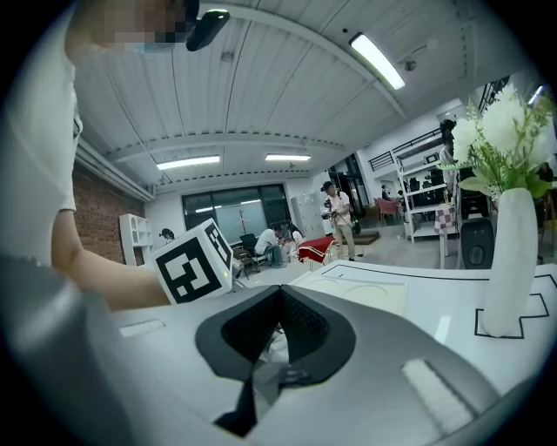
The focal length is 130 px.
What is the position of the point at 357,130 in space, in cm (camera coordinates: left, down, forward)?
(-184.8, -219.8, 253.0)

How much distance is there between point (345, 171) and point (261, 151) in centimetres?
351.7

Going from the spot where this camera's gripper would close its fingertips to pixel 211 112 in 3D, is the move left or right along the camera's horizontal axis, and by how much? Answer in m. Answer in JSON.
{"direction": "left", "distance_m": 0.998}

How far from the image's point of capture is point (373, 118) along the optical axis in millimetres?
2067

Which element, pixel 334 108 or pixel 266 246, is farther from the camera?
pixel 266 246

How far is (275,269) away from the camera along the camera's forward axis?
2.91 meters

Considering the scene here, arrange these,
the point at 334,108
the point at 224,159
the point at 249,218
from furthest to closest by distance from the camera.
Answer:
the point at 249,218 > the point at 224,159 > the point at 334,108

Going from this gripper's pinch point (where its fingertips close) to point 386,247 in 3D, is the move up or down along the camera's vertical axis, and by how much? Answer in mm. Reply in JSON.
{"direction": "down", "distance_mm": 485}

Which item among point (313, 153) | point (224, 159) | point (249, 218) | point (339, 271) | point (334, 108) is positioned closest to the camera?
point (339, 271)

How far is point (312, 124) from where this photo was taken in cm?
224.2

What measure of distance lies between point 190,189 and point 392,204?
19.170 ft

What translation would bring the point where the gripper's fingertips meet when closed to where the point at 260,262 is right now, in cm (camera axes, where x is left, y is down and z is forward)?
(54.8, 110.7, 351.9)

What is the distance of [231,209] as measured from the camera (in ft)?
12.89

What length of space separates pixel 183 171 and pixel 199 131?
139.0cm

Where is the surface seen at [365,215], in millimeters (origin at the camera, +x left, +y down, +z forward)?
(-3409, -247, 4773)

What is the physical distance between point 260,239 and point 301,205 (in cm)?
180.2

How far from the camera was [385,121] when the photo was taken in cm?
211.8

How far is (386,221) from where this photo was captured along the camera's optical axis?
382.5cm

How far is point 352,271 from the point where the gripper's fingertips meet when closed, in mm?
450

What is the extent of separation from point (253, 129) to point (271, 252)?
257.9 cm

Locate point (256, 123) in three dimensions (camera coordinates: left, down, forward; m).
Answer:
(0.415, -1.709, 1.963)

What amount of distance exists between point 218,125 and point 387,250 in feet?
12.48

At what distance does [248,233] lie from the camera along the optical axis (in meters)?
4.03

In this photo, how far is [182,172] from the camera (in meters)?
2.72

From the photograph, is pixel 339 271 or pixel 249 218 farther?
pixel 249 218

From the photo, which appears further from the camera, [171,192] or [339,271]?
[171,192]

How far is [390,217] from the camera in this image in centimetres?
378.5
